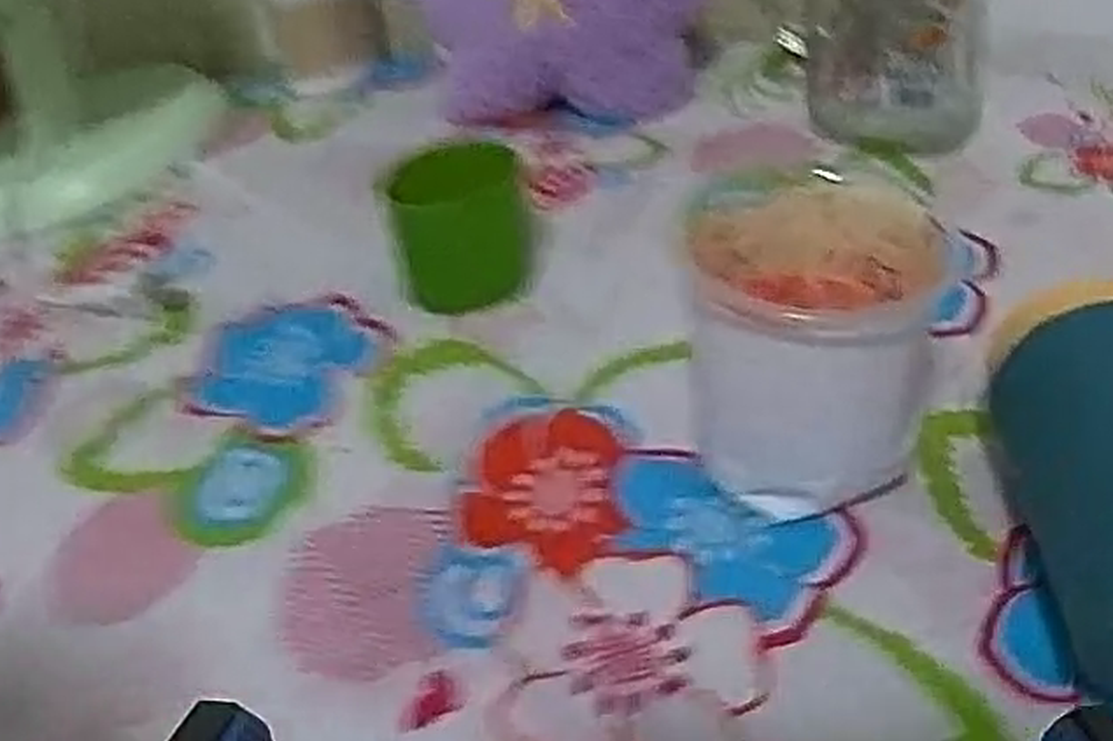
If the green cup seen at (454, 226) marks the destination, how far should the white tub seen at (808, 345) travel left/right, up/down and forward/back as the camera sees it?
4.1 inches left, 1.9 inches up, 4.1 inches forward

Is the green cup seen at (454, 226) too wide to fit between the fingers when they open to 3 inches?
No

